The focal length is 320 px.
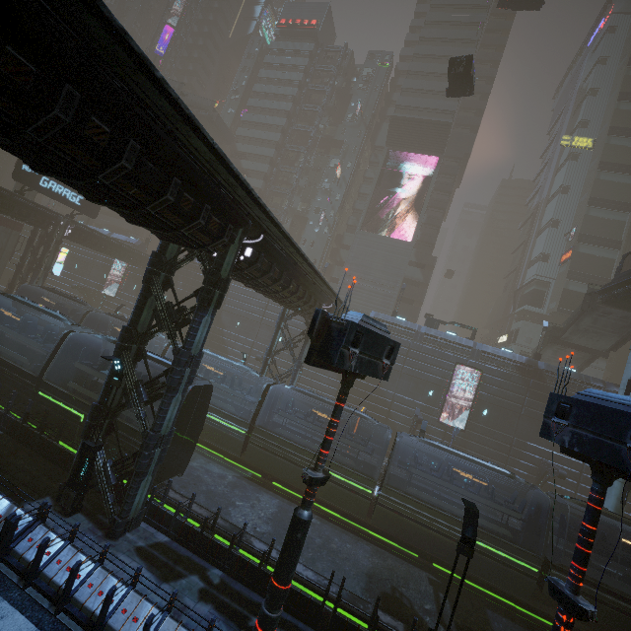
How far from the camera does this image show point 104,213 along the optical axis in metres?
67.1

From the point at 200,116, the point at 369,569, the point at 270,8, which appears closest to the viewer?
the point at 369,569

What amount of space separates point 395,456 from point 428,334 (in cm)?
1341

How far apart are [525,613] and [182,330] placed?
129ft

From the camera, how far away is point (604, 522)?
1675 cm

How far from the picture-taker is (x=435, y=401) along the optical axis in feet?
111

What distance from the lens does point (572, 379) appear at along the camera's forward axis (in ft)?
103

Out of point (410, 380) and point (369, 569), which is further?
point (410, 380)

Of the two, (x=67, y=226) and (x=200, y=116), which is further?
(x=200, y=116)

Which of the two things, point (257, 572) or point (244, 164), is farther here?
point (244, 164)

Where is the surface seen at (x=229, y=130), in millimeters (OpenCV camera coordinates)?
(-15535, -33289, 56812)

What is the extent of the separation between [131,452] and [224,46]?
87.0 m

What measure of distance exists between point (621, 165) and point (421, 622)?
6496 cm

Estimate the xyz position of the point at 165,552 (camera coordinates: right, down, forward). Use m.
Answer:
(-5.14, 8.11, 10.79)

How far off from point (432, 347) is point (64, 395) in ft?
104

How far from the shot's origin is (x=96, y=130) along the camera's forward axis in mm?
5977

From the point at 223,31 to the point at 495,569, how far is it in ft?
315

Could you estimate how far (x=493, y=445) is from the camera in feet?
103

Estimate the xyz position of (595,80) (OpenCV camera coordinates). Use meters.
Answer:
(47.40, -39.73, 53.31)

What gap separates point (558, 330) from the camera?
34812 millimetres

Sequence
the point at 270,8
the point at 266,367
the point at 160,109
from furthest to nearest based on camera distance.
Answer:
the point at 270,8 > the point at 266,367 > the point at 160,109

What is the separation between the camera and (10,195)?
28391 millimetres

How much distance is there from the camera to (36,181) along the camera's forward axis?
1103 inches
